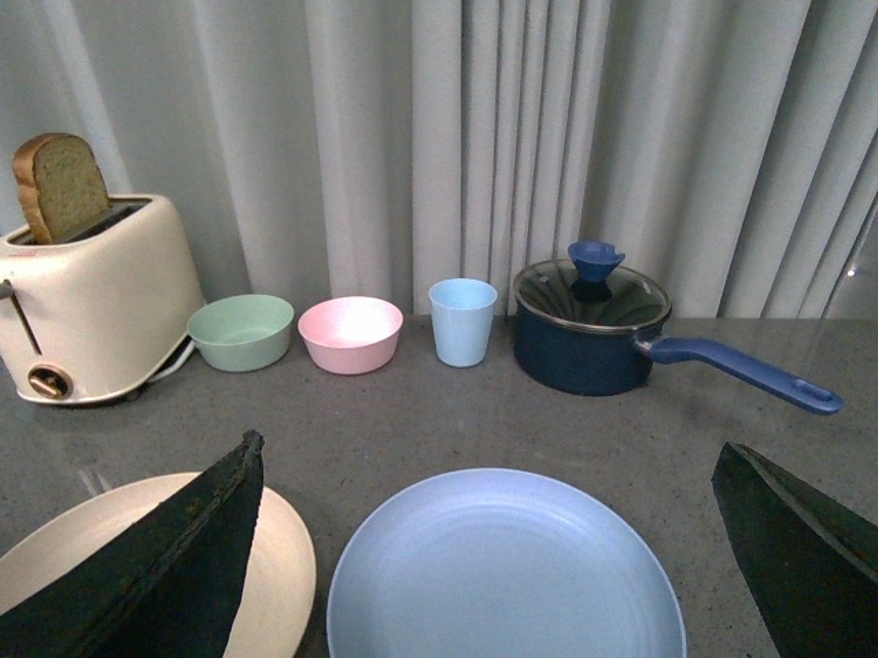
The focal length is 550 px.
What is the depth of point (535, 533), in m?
0.412
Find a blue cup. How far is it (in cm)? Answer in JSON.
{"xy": [461, 318], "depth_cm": 58.5}
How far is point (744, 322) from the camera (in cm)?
72.1
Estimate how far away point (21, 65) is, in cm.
59.5
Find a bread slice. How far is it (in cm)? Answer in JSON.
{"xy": [62, 188], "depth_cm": 54.0}
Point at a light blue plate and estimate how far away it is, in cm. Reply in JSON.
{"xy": [483, 562], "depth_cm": 39.2}
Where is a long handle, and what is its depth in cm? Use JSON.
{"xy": [666, 350], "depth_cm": 51.8}
